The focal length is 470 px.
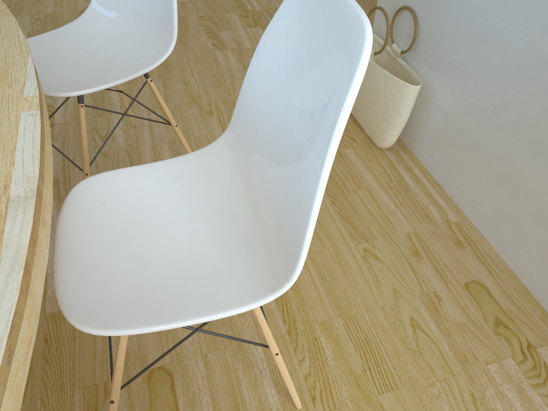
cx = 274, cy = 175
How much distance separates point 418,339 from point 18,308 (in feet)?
3.44

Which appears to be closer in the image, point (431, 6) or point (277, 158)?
point (277, 158)

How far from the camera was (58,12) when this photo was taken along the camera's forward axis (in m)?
2.72

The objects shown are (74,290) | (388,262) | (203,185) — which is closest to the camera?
(74,290)

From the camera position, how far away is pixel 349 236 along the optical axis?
4.96 ft

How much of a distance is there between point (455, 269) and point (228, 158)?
83 cm

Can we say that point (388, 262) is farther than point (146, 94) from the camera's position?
No

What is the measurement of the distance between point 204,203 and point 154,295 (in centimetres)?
23

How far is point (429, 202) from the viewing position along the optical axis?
5.38 ft

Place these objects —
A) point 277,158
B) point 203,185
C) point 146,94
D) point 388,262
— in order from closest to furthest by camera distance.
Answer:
point 277,158, point 203,185, point 388,262, point 146,94

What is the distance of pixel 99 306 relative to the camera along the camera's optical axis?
763 mm

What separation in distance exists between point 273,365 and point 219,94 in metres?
1.28

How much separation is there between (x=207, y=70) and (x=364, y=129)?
0.84 meters

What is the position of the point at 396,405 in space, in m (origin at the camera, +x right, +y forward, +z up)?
(0.29, 1.12, -0.55)

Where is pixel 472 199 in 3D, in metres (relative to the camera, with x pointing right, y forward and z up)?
(0.65, 1.55, -0.08)

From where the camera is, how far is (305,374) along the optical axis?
3.84 ft

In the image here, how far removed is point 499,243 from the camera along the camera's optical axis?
1.46 metres

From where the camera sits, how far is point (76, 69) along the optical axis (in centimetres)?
136

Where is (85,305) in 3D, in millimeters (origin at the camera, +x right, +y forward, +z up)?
(-303, 761, -208)

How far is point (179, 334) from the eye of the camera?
4.07 feet

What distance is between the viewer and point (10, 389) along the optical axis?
442mm

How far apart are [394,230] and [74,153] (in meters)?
1.20

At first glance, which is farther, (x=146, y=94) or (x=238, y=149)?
(x=146, y=94)
